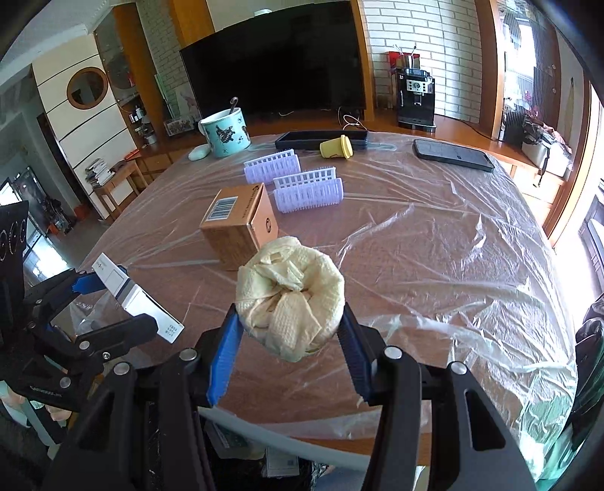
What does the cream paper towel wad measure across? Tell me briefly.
The cream paper towel wad: about 53 mm.
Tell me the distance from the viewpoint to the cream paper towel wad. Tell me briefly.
Around 108 mm.
